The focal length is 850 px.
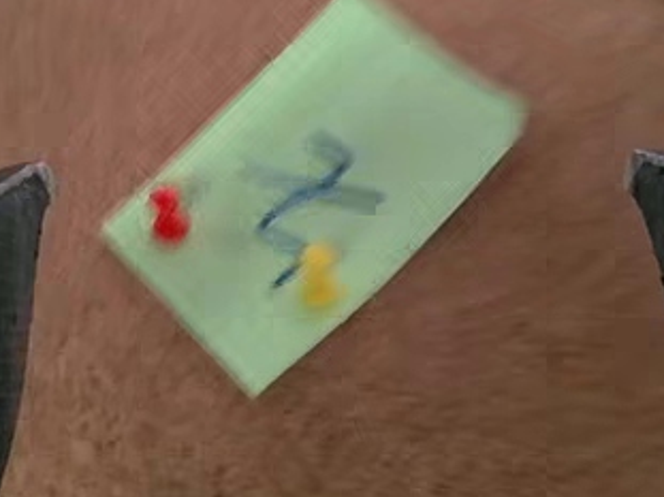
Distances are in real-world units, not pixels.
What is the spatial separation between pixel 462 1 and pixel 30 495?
13.7 centimetres

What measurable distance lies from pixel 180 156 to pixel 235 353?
47 mm

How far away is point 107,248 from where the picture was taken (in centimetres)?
17.3

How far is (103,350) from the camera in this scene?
0.16 m

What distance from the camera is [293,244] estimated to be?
0.17 metres

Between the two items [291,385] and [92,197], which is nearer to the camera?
[291,385]

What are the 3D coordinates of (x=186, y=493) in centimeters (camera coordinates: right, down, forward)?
(-2.5, 4.2, 15.1)

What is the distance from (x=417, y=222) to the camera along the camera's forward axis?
16.7 centimetres

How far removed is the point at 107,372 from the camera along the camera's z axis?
0.16 meters

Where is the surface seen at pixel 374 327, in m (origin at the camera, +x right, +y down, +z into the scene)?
(0.008, 0.014, 0.160)

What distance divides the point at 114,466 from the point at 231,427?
0.02 metres

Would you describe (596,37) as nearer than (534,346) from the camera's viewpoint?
No

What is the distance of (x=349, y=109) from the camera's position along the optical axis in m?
0.18

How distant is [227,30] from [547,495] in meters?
0.12

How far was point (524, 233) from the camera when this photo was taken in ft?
0.54

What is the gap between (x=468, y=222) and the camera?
167 millimetres

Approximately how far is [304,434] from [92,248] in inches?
2.30

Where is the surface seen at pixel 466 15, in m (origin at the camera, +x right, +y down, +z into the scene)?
(0.030, -0.053, 0.189)

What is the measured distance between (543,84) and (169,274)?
0.09 meters

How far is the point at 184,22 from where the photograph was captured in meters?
0.20
